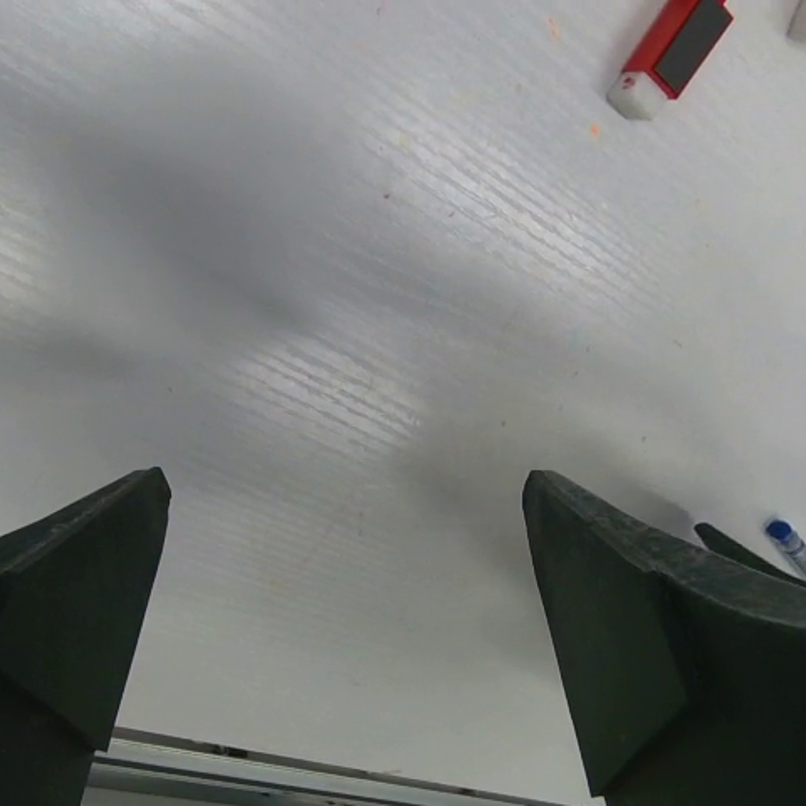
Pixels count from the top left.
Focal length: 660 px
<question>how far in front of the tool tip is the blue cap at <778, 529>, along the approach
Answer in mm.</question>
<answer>About 51 mm.</answer>
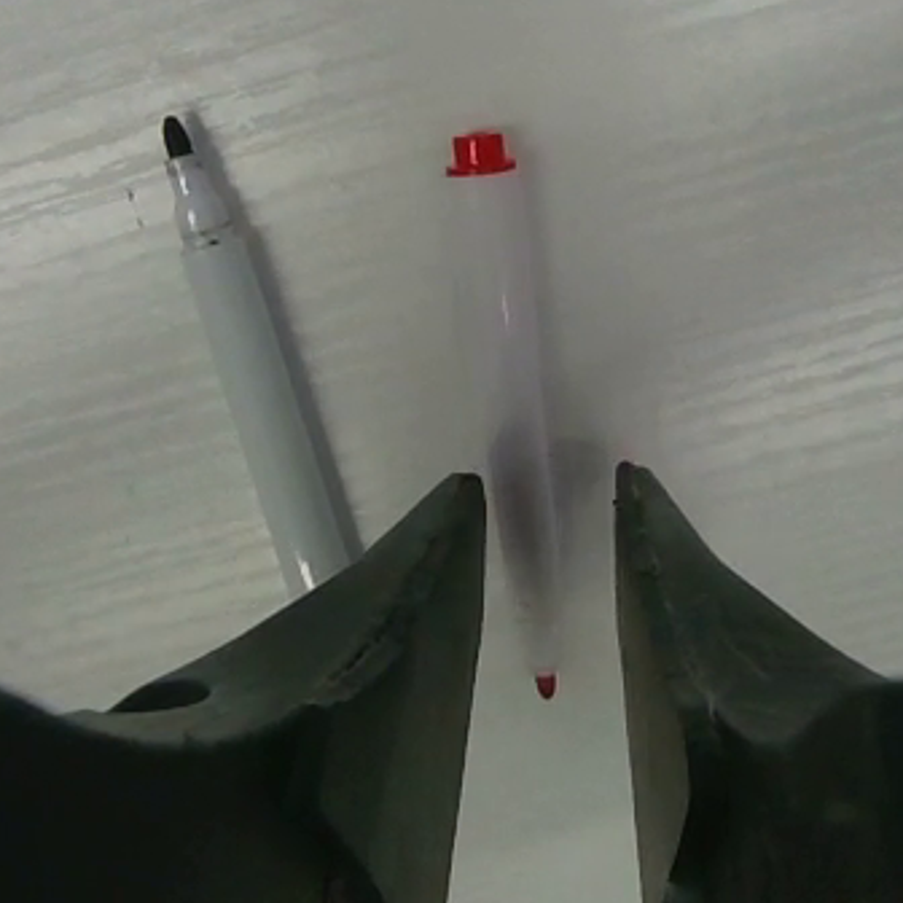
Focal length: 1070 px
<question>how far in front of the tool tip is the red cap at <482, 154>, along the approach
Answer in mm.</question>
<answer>About 33 mm.</answer>
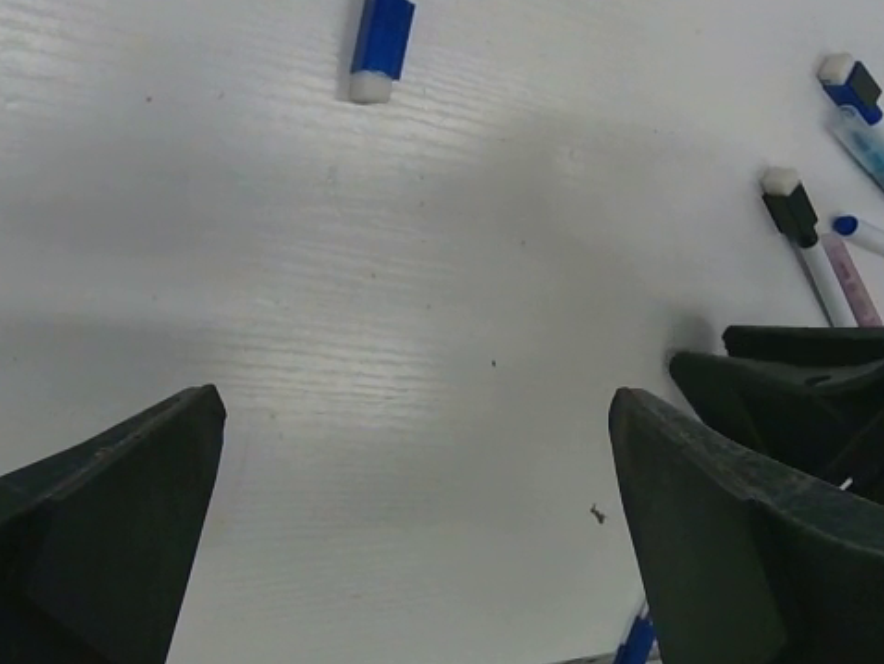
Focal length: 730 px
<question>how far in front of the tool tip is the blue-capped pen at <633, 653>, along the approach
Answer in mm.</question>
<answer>About 8 mm.</answer>
